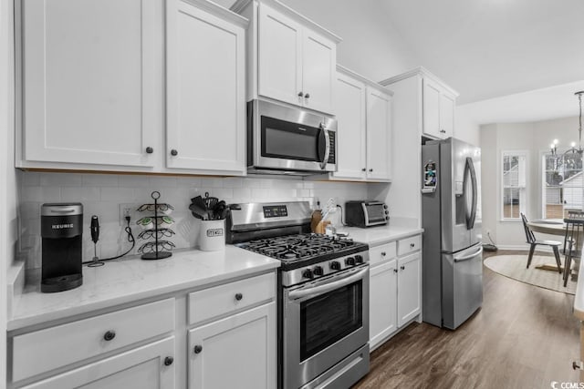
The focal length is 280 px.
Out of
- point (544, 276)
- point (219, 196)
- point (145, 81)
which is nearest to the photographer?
point (145, 81)

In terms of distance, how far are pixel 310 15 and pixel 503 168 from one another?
20.5 feet

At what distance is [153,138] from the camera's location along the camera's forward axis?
1476 millimetres

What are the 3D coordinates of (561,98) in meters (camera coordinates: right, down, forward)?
(4.68, -1.66, 4.89)

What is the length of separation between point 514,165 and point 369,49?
5445 millimetres

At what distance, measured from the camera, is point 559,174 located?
20.3ft

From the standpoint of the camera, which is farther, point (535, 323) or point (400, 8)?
point (400, 8)

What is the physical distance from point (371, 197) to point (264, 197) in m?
1.59

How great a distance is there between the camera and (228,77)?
176 centimetres

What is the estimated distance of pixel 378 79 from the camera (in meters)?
3.53

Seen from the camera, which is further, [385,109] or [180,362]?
[385,109]

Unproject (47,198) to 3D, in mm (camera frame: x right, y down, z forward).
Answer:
(-1246, 19, 1440)

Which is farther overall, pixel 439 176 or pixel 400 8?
pixel 400 8

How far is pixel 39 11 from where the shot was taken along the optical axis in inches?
46.2

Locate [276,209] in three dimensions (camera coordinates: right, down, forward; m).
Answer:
(-0.13, 0.12, 2.34)

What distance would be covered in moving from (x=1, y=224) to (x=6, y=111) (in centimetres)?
38

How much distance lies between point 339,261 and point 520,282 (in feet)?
12.8

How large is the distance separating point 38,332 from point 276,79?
5.81ft

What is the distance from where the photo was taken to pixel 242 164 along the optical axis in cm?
184

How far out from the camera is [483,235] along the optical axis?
21.9 ft

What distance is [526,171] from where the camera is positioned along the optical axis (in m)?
6.48

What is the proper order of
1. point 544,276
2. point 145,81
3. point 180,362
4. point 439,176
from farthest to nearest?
point 544,276 → point 439,176 → point 145,81 → point 180,362

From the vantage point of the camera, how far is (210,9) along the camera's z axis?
1677mm
